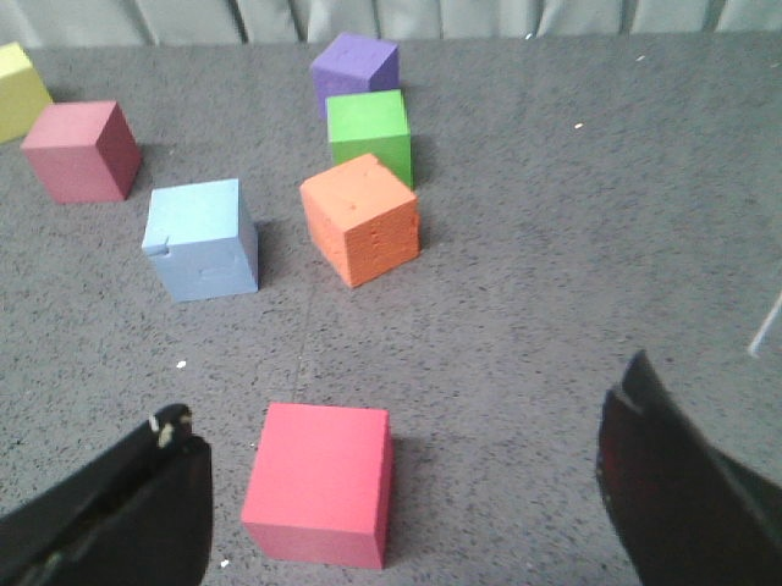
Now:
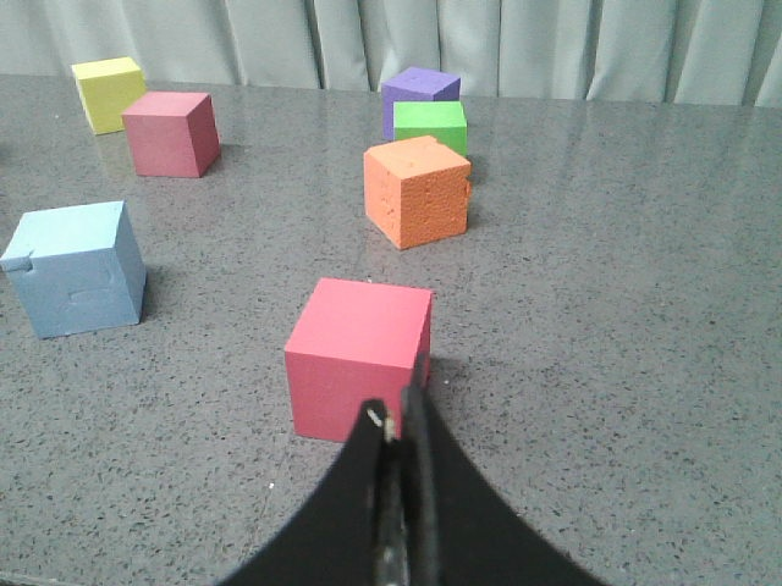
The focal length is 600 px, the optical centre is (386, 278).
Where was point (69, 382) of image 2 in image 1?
hidden
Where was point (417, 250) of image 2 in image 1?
[369, 287]
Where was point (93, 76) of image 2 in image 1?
out of view
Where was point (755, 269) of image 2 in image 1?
[712, 280]
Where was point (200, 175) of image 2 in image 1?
[125, 196]
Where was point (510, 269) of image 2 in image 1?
[466, 304]
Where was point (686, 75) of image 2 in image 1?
[645, 2]
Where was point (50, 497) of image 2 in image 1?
out of view
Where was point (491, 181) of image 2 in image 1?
[441, 175]
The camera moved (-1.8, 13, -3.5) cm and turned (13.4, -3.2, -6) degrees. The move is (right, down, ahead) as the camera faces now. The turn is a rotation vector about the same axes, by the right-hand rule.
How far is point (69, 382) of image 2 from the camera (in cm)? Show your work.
Match in image 1: hidden, so can't triangulate
Estimated depth ≈ 35.0 cm
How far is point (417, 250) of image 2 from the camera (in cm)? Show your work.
Match in image 1: (369, 287)
Lens distortion: small
Without the rotation = (369, 287) rotated by (-13.4, 3.2, 6) degrees = (394, 430)
Parallax in y = 430 - 250 = 180 px
Pixels from centre = 430 - 278 = 152 px
Depth = (focal length × move down - pixels from centre × move ahead) / parallax = (600 × 13 - 152 × (-3.5)) / 180 = (7800 - (-532)) / 180 = 8332 / 180 = 46.3 cm
